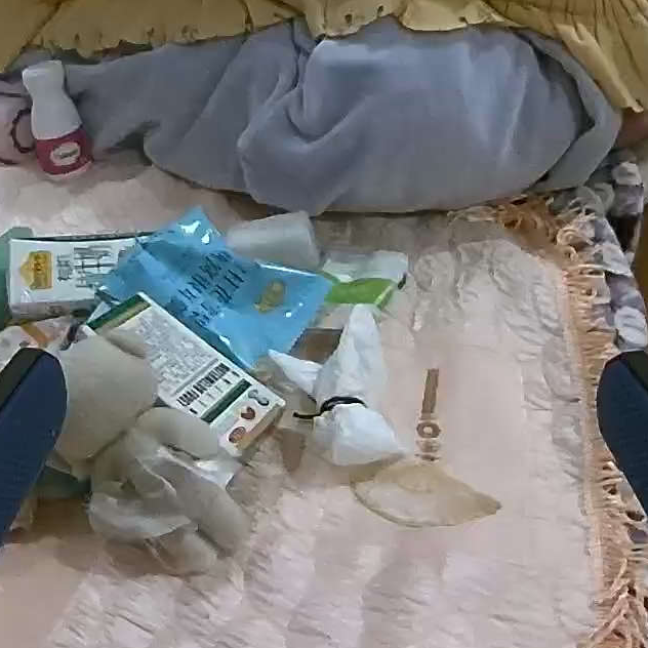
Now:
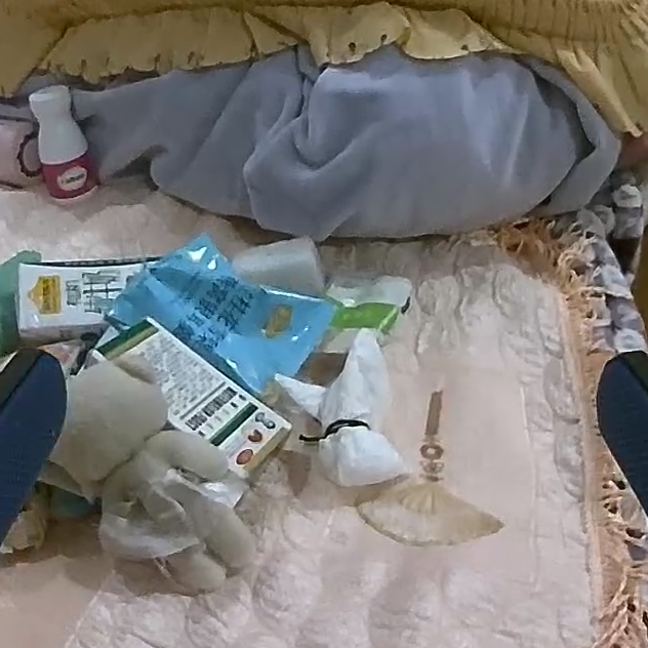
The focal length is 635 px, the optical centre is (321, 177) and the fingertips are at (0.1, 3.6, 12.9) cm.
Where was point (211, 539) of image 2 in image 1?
[203, 519]
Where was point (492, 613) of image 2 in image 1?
[488, 598]
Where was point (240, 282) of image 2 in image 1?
[234, 257]
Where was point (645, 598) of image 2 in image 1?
[646, 582]
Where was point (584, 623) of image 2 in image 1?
[583, 608]
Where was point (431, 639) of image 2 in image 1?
[426, 624]
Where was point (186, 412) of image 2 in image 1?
[177, 389]
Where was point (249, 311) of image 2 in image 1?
[243, 286]
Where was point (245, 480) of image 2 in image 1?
[238, 459]
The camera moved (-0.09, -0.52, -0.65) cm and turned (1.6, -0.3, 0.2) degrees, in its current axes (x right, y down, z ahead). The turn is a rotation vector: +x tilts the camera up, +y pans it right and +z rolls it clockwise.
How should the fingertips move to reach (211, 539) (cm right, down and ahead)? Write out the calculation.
Same point in image 1: (203, 519)
Lens distortion: too large to triangulate
Depth by eye ≈ 24.7 cm
Right of the camera ≈ -4.9 cm
Down from the camera ≈ 16.1 cm
From the fingertips = (right, down, depth) − fingertips = (-4.9, 16.1, 24.7) − (0.1, 3.6, 12.9) = (-5.0, 12.5, 11.8) cm
If I closed now, would that point be between the fingertips? no
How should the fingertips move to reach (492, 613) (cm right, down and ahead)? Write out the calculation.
Same point in image 1: (488, 598)
Lens distortion: too large to triangulate
Depth by eye ≈ 21.9 cm
Right of the camera ≈ 7.4 cm
Down from the camera ≈ 18.8 cm
From the fingertips = (right, down, depth) − fingertips = (7.4, 18.8, 21.9) − (0.1, 3.6, 12.9) = (7.3, 15.2, 9.0) cm
If I closed now, would that point be between the fingertips? no
